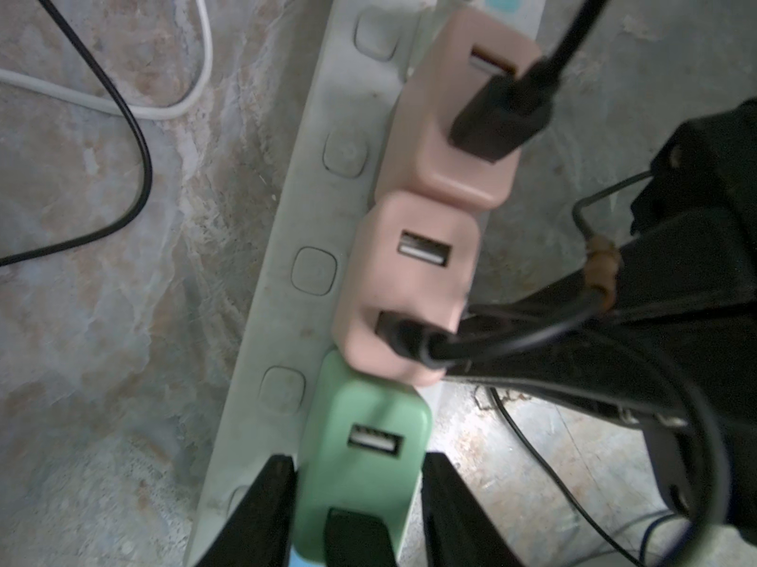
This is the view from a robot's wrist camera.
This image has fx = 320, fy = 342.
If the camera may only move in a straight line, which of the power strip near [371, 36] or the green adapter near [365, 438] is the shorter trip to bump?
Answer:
The green adapter.
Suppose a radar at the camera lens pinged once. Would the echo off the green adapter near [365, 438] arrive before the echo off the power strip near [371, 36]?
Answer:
Yes.
